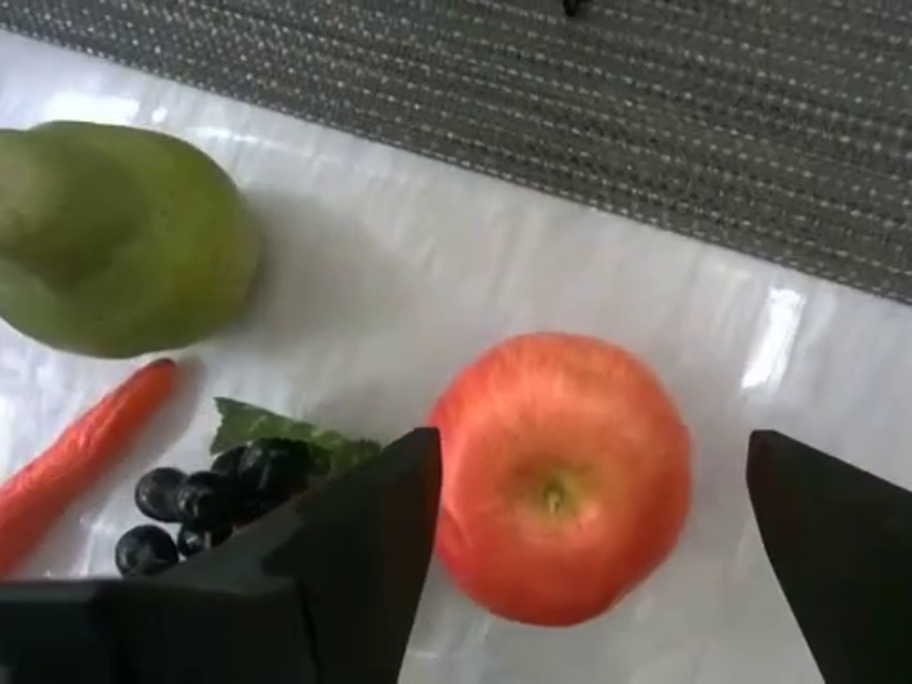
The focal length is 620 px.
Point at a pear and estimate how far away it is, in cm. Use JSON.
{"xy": [97, 240], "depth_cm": 16.3}
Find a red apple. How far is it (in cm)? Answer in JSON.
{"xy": [561, 474], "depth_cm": 14.1}
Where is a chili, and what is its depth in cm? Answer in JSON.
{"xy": [42, 483], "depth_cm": 21.4}
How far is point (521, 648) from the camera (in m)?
0.192
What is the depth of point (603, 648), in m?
0.188
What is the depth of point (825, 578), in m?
0.082
